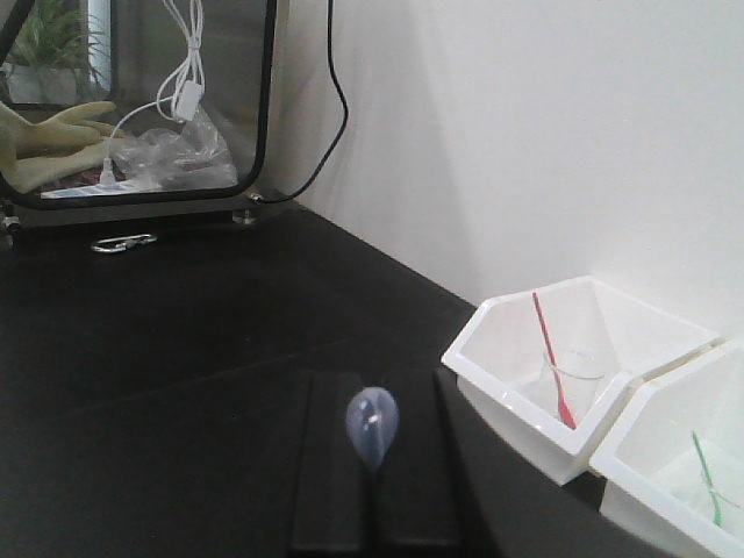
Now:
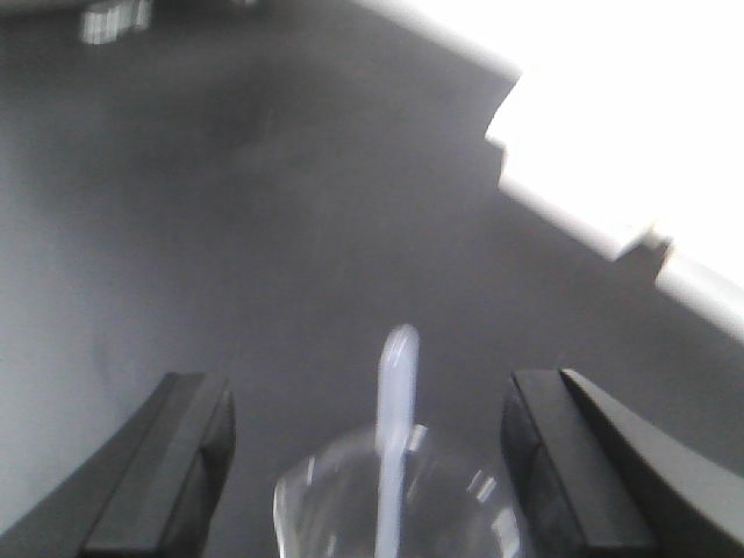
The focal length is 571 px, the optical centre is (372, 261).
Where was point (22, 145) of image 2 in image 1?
[19, 353]
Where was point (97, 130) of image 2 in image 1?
[91, 340]
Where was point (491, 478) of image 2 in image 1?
out of view
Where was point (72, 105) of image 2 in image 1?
[73, 314]
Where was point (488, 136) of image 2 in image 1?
[448, 360]
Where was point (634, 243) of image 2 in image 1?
[576, 478]
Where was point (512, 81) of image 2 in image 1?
[472, 307]
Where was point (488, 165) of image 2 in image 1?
hidden
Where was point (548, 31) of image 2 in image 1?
[502, 269]
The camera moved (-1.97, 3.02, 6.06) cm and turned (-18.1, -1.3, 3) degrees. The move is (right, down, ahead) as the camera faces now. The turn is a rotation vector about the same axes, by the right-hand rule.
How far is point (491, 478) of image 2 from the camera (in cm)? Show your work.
Match in image 1: out of view, so can't triangulate
Depth ~ 30.9 cm
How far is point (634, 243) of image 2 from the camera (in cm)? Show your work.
Match in image 1: (576, 478)
Lens distortion: small
Corrected for the turn = (576, 478) rotated by (18.1, 1.3, -3) degrees = (584, 279)
Parallax in x = 584 - 634 = -50 px
Pixels from centre = 584 - 372 = 212 px
Depth = (focal length * move right - pixels from centre * move ahead) / parallax = (571 * (-1.97) - 212 * 6.06) / (-50) = (-1124.87 - 1284.72) / (-50) = -2409.59 / (-50) = 48.2 cm
